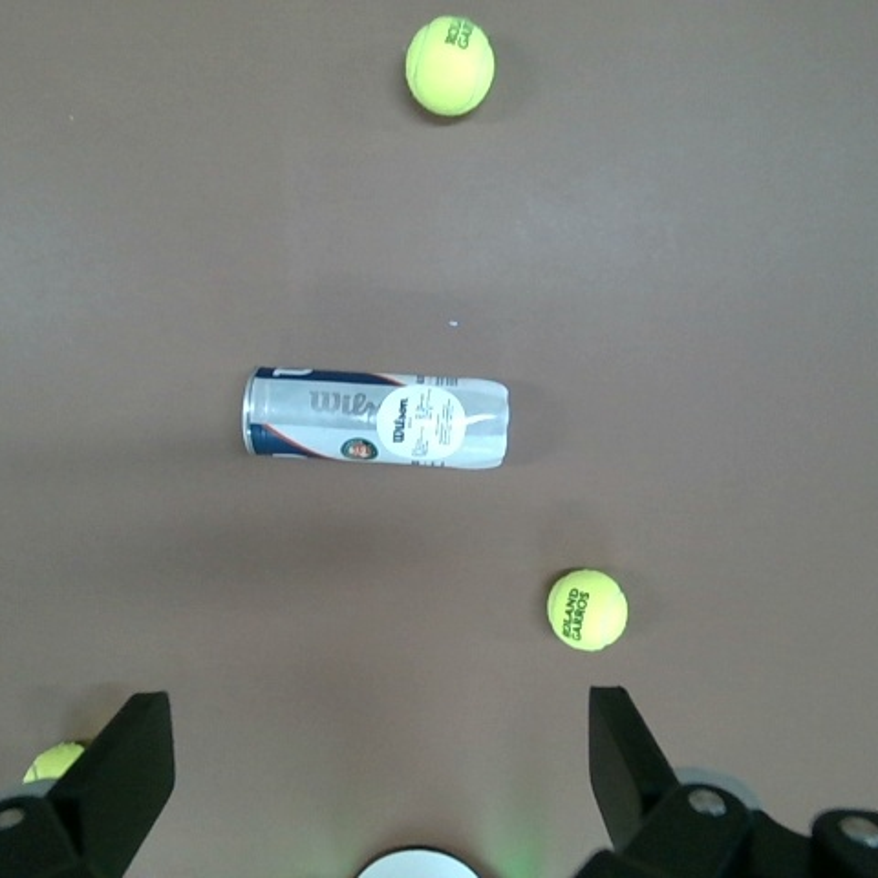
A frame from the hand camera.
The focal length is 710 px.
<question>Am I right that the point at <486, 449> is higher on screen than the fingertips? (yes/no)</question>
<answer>yes</answer>
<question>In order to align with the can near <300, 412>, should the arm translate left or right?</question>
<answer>left</answer>
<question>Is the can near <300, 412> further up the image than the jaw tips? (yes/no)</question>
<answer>yes</answer>
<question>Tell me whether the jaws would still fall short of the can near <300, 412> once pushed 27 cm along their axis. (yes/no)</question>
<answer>yes</answer>
